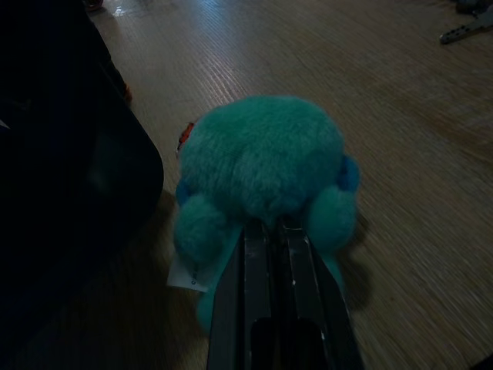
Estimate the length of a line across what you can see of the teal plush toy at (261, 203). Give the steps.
Physical size ≈ 7.9 cm
Endpoints: (174, 232), (358, 172)
Size in the image = √((358 - 174)² + (232 - 172)²) = 194 px
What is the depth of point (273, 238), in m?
0.10
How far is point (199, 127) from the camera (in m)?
0.12
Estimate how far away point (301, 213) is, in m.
0.11
